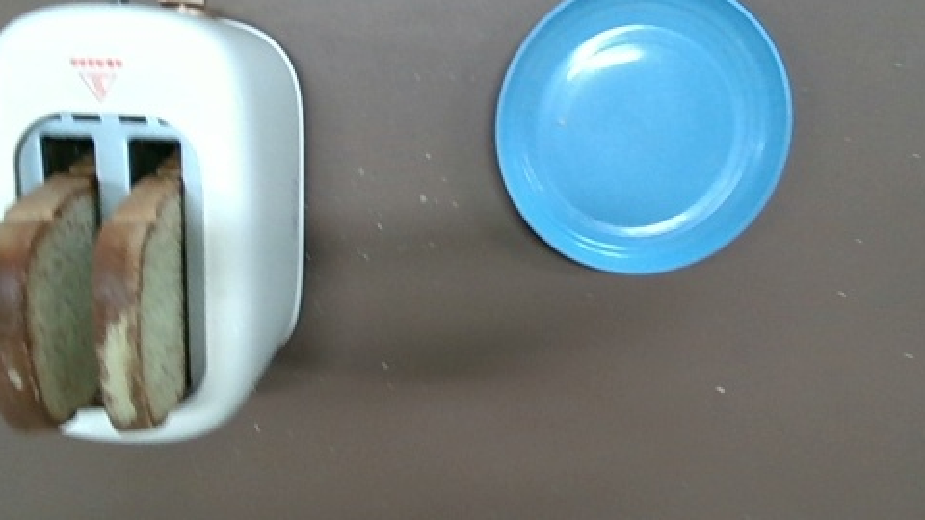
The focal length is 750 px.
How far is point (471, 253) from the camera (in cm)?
53.8
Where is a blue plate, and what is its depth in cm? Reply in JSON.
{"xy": [644, 122], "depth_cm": 51.3}
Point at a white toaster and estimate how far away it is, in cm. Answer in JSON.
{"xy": [249, 239], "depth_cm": 37.8}
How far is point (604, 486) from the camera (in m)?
0.585
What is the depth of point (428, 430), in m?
0.569
